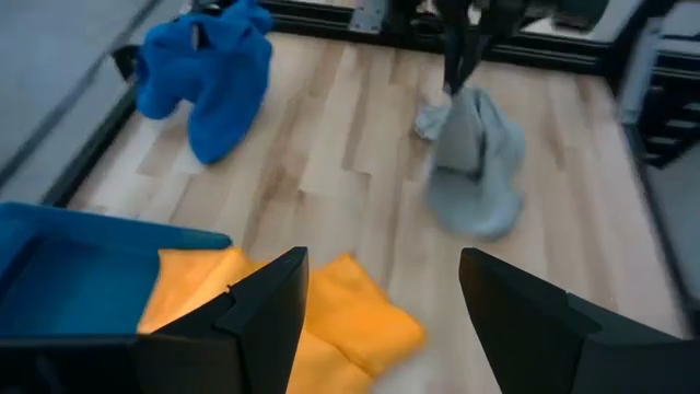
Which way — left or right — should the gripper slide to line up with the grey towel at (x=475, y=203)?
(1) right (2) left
(1) right

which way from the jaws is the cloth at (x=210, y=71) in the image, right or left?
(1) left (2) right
(1) left

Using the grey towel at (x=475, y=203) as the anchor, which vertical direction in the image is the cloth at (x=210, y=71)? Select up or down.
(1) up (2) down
(1) up

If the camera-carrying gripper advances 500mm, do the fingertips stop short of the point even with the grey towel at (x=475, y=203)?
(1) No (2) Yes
(1) No

